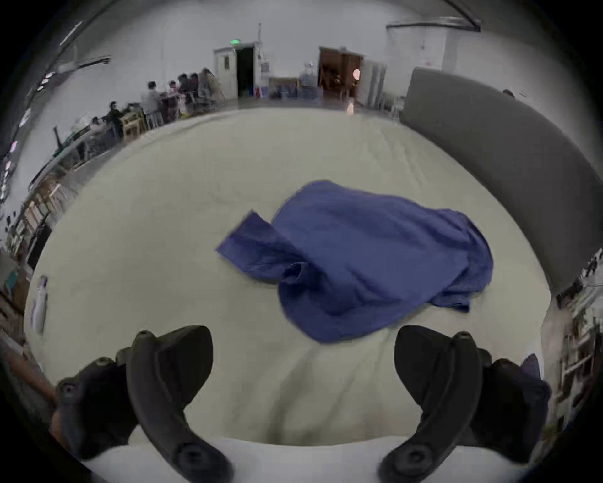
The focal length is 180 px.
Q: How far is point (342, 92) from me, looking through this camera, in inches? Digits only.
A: 208.1
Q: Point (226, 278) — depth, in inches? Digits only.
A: 8.3
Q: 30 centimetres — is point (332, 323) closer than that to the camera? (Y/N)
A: Y
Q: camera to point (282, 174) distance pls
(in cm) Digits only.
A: 35.7
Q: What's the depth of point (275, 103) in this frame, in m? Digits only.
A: 3.250
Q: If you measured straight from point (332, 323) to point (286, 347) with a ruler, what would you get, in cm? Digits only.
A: 5.6
